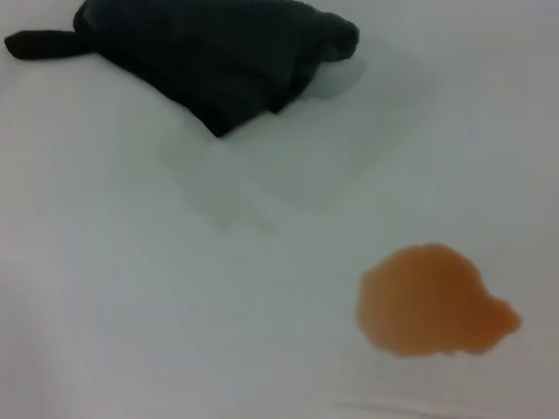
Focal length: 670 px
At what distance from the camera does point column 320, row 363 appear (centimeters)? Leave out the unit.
25

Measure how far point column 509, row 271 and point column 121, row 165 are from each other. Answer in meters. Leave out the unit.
0.17

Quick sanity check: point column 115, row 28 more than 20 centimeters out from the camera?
yes

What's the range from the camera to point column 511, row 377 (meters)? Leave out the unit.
0.25

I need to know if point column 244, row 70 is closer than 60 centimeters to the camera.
yes

